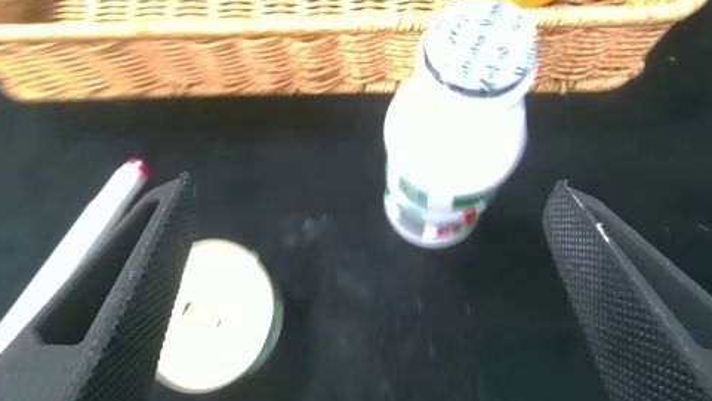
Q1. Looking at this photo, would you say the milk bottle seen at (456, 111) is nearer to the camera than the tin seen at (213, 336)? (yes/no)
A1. Yes.

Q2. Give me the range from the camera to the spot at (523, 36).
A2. Approximately 0.135 metres.

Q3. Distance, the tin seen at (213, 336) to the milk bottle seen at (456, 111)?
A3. Approximately 0.152 metres.

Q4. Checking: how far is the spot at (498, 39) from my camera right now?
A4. Approximately 0.135 metres.

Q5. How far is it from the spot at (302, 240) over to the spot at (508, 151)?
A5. Approximately 0.133 metres.

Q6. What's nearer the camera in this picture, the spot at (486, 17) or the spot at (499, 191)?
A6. The spot at (486, 17).

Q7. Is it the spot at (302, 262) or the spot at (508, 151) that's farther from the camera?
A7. The spot at (302, 262).

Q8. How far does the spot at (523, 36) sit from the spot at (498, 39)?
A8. Approximately 0.007 metres.

